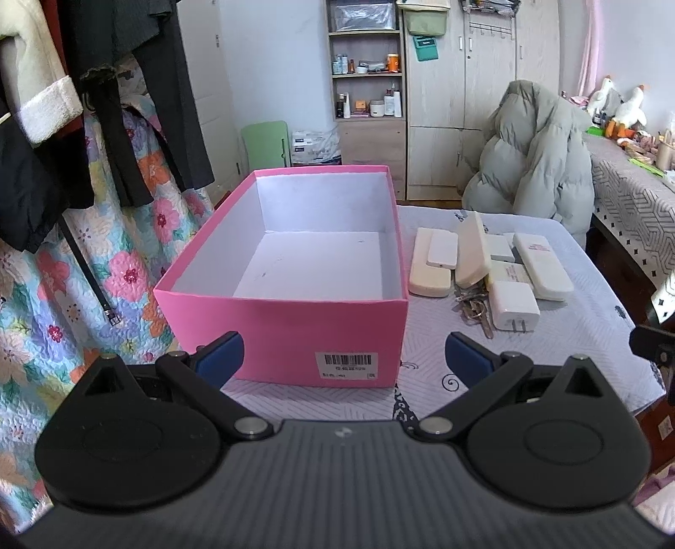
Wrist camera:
Q: distance camera the surface at column 364, row 278
Give it in mm.
A: 406 mm
Q: distance camera the surface at column 398, row 336
Give it in mm.
A: 226 mm
Q: distance camera the surface at column 280, row 194
Give it in mm.
A: 474 mm
Q: distance camera the surface at column 588, row 168
Give it in mm.
A: 744 mm
Q: distance camera the surface at column 244, row 109
Give it in mm.
A: 2213 mm
